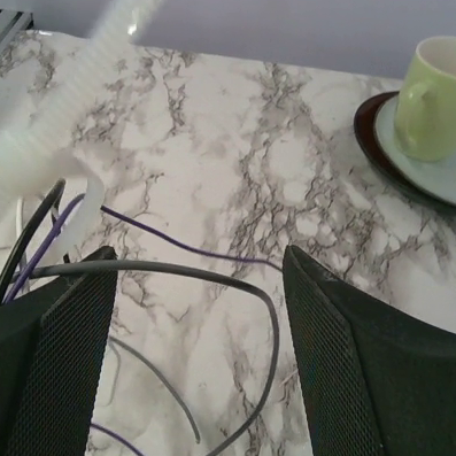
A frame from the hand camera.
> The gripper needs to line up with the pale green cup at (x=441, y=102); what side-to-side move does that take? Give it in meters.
0.218 meters to the right
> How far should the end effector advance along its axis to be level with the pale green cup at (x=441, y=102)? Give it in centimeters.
approximately 25.1 centimeters
